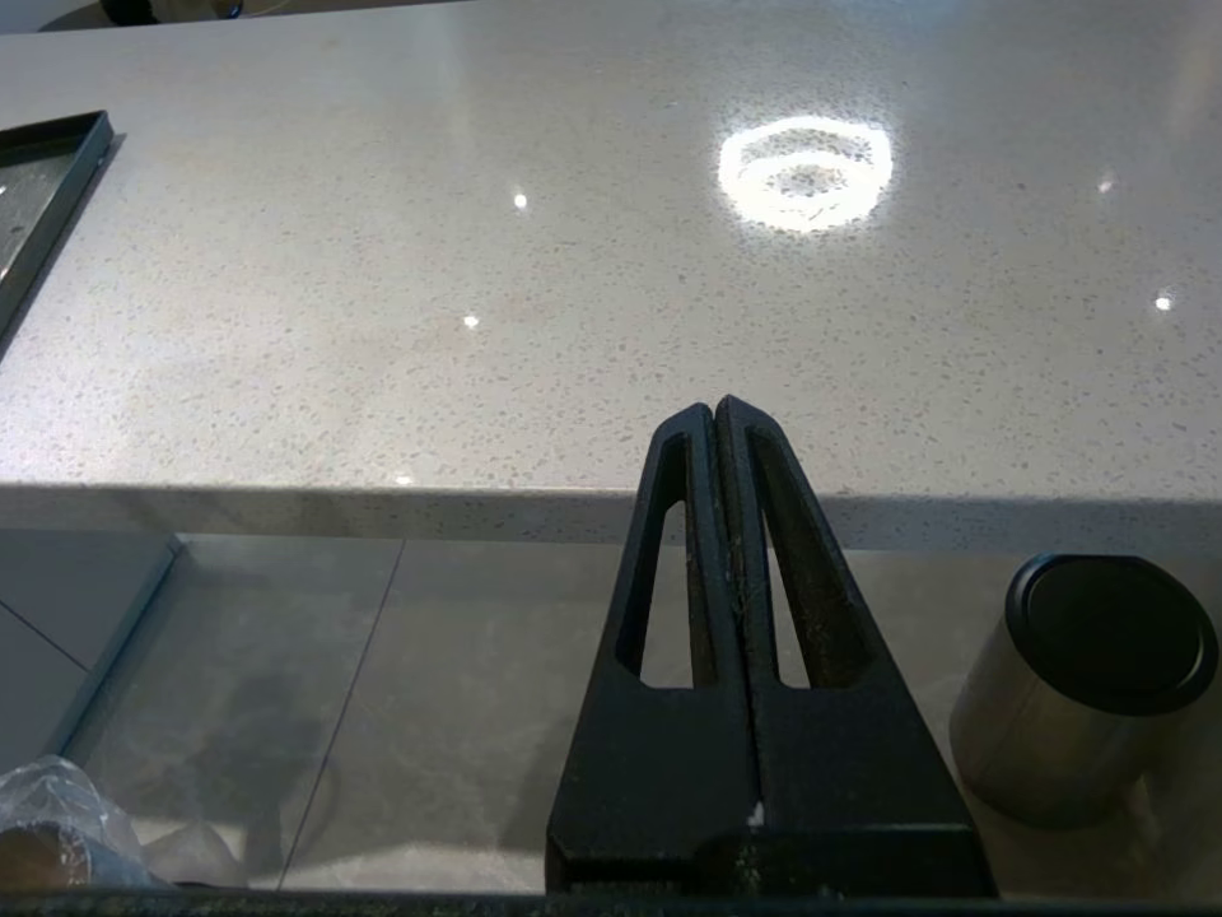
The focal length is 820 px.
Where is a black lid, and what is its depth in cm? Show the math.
Location: (1113, 634)
Edges: (1011, 635), (1214, 635)
Apparent size = 1214 - 1011 = 203 px
Actual size ≈ 20.0 cm
Distance from the camera = focal length · actual size / apparent size = 820 · 20.0 / 203 = 80.8 cm
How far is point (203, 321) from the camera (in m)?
0.451
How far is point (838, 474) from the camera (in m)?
0.331
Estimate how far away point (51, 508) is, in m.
0.391
